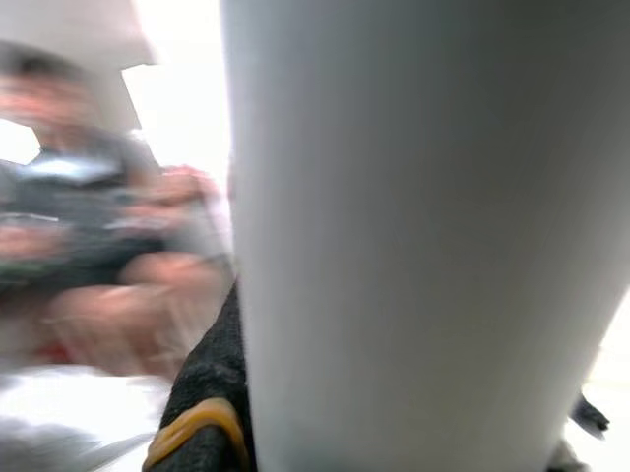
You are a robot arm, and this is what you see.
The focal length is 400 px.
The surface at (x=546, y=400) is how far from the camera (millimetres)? 60
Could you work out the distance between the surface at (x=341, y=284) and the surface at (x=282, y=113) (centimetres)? 2.4
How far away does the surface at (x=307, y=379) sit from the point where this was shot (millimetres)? 62
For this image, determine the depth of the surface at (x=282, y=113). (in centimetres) 5.1
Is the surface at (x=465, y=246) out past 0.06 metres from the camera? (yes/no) no
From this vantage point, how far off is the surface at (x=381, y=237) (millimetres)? 49
